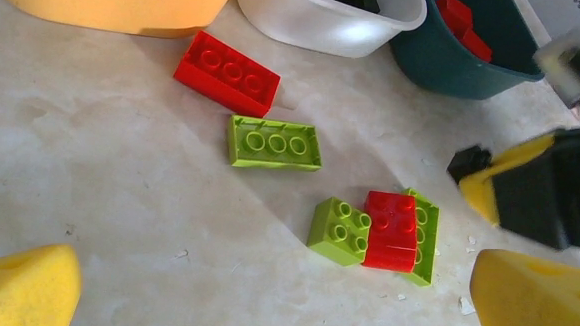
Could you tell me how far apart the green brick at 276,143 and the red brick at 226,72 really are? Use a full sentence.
Measured point to point, the green brick at 276,143 and the red brick at 226,72 are 5.7 centimetres apart.
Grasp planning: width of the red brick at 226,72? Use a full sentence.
The true width of the red brick at 226,72 is 3.6 centimetres.
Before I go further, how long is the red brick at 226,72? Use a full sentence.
A ruler laid along the red brick at 226,72 would read about 6.4 centimetres.
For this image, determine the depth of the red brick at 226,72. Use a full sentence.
The range from the camera to the red brick at 226,72 is 25.7 centimetres.
